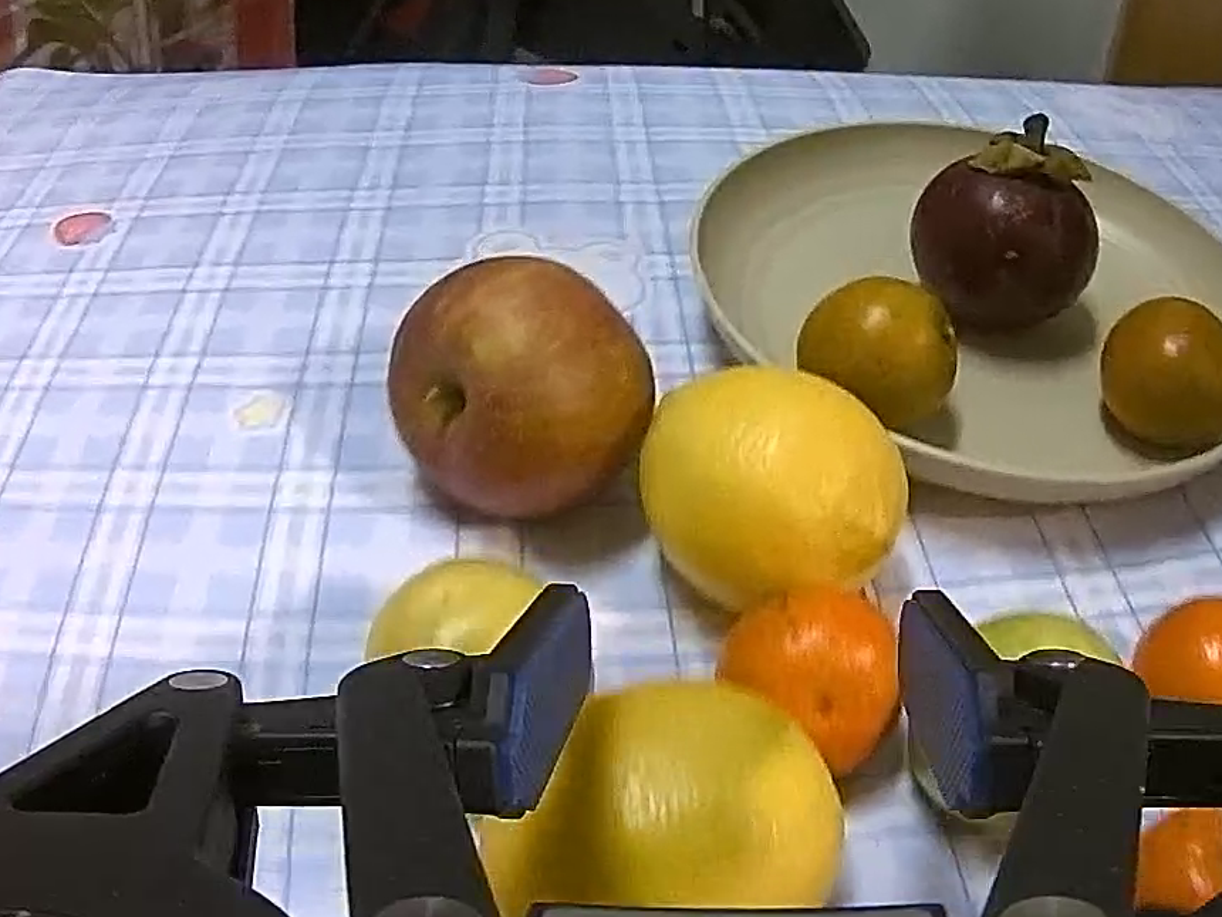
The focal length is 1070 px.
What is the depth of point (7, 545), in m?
0.23
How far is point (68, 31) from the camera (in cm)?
79.3
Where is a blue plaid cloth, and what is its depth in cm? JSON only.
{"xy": [50, 395], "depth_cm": 27.8}
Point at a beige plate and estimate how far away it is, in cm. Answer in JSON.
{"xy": [760, 232], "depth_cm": 35.7}
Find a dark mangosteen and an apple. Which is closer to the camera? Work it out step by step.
Dark mangosteen: at (1005, 242), depth ~ 30.2 cm
Apple: at (522, 384), depth ~ 23.3 cm
Compare the depths: 23.3 < 30.2
Closer to the camera: apple
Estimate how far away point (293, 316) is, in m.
0.32
